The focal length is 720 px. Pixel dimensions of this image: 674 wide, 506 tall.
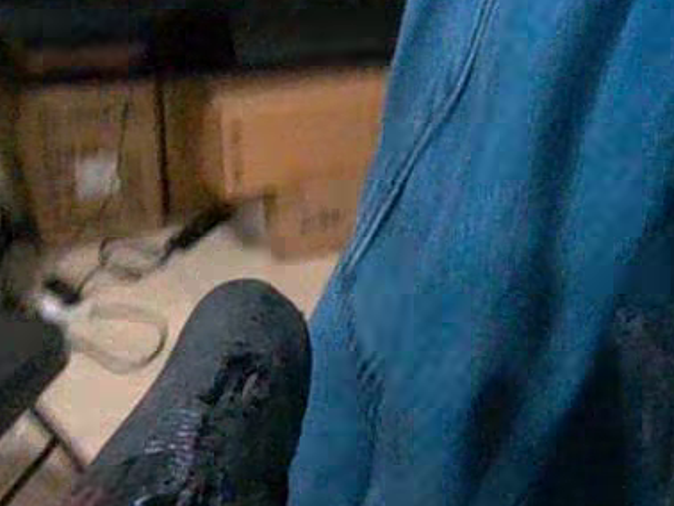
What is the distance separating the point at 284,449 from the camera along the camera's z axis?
0.264 feet

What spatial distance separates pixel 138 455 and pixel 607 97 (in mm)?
86

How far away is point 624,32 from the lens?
0.353ft

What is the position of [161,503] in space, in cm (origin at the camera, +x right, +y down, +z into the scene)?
(-1.5, 2.2, 6.3)

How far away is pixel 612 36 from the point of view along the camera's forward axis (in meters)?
0.109

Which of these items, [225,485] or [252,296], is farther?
[252,296]

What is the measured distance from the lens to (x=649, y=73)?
106 mm

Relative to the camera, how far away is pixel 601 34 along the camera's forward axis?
109 millimetres

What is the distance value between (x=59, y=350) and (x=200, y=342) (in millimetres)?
851

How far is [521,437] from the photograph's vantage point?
0.395ft

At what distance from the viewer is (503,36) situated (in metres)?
0.125

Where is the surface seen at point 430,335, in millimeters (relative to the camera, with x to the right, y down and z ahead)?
(18, 16, 139)

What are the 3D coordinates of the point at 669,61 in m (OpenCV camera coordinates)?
(0.051, -0.029, 0.104)

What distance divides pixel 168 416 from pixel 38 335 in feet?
2.869

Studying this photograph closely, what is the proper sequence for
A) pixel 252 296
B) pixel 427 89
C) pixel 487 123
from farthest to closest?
pixel 427 89 > pixel 487 123 > pixel 252 296

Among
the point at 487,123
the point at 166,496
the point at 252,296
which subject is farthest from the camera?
the point at 487,123

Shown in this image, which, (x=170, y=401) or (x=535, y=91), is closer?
(x=170, y=401)

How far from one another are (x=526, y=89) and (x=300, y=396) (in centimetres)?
6.5

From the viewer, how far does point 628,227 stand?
10.8 cm

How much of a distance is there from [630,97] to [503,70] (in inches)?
0.94

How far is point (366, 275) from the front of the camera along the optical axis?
0.192 m

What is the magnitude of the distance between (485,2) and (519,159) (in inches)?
1.87
